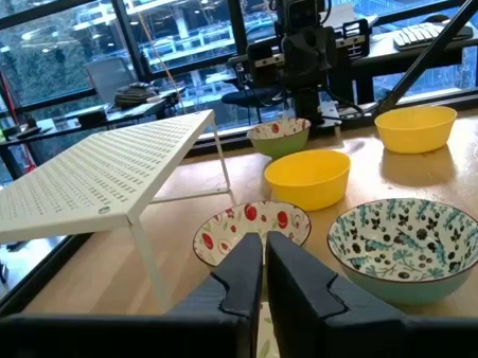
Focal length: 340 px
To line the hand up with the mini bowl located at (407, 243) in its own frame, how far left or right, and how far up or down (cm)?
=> 15.7 centimetres right, 10.6 centimetres down
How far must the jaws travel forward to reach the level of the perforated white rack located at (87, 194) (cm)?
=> 19.3 centimetres
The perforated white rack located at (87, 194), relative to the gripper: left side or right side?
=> left
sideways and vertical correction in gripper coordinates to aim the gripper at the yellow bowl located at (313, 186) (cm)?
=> 9.0 centimetres right, 9.1 centimetres down
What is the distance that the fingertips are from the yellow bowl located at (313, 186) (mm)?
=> 339 millimetres
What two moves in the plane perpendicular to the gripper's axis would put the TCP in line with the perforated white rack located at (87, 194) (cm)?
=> 14.3 centimetres left, 5.5 centimetres down
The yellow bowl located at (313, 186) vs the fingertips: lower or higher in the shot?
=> higher
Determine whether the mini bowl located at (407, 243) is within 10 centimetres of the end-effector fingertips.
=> no
